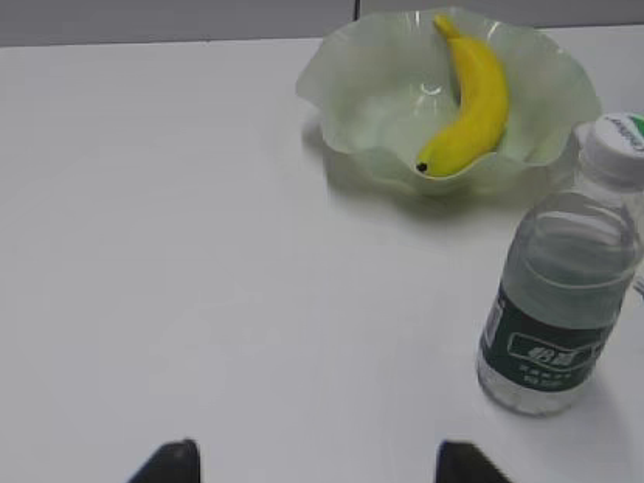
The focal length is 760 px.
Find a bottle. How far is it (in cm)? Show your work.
Location: (565, 281)
Edge pixels: (513, 236), (630, 286)
Size in pixels = sqrt((630 - 513)^2 + (286 - 236)^2) = 127 px
Real size: about 5.6 cm
Distance from the camera = focal length * real size / size in pixels = 760 * 5.6 / 127 = 33.5 cm
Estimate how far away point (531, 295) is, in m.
0.360
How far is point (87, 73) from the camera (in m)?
0.666
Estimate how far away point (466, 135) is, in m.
0.534
